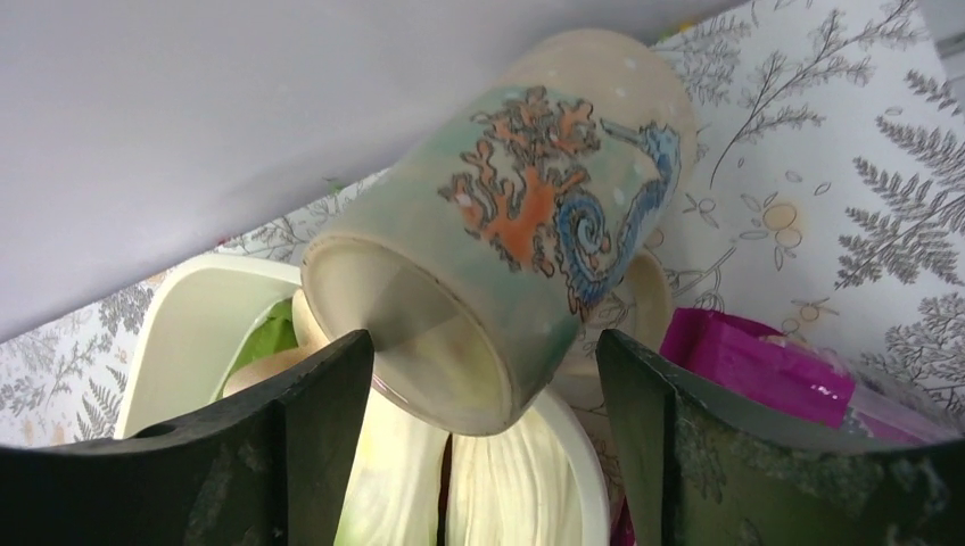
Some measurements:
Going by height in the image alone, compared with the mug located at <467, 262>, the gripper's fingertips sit lower.
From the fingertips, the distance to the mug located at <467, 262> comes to 0.048 metres.
